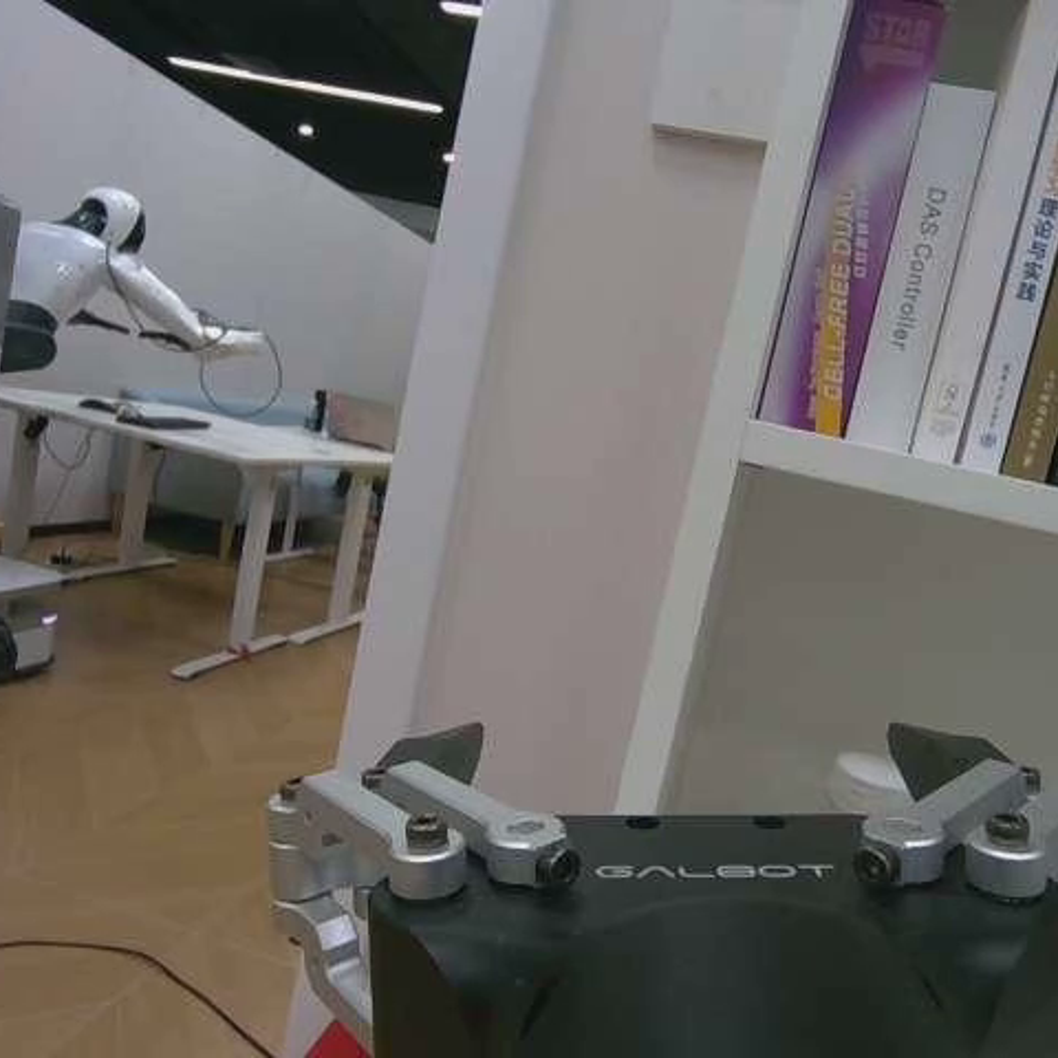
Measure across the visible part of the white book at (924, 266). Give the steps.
True size ≈ 2.9 cm
Edge pixels: (889, 258), (951, 273)
Apparent size = √((951 - 889)² + (273 - 258)²) = 64 px
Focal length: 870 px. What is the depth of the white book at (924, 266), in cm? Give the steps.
Distance from the camera = focal length · true size / apparent size = 870 · 2.9 / 64 = 39.4 cm
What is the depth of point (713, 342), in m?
0.607
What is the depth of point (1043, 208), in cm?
38.3
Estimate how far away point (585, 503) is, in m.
0.634
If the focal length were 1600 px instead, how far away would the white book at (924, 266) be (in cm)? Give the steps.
Distance from the camera = focal length · true size / apparent size = 1600 · 2.9 / 64 = 72.5 cm
